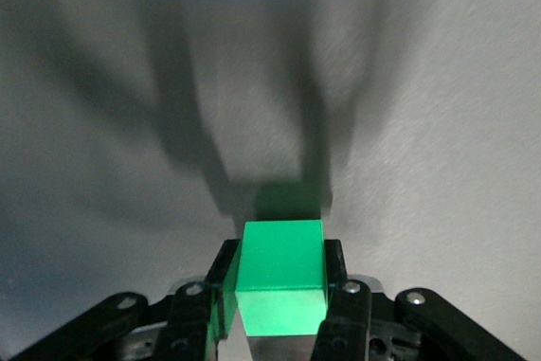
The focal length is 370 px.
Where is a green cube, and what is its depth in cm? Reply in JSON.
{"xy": [280, 287], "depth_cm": 13.4}
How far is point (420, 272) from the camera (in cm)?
19.4
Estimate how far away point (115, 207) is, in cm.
17.0
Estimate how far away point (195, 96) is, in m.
0.13
